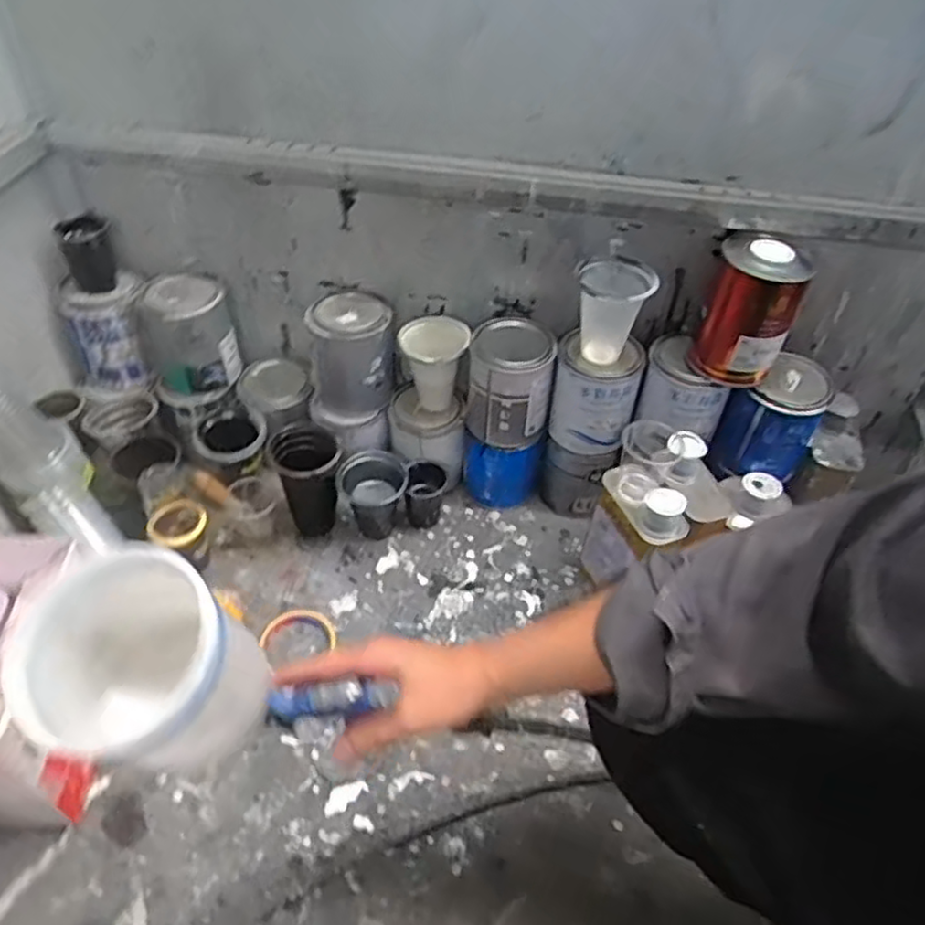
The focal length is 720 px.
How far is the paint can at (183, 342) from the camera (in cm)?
98.3
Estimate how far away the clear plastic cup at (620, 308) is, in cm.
84.4
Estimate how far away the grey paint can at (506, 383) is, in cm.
94.3
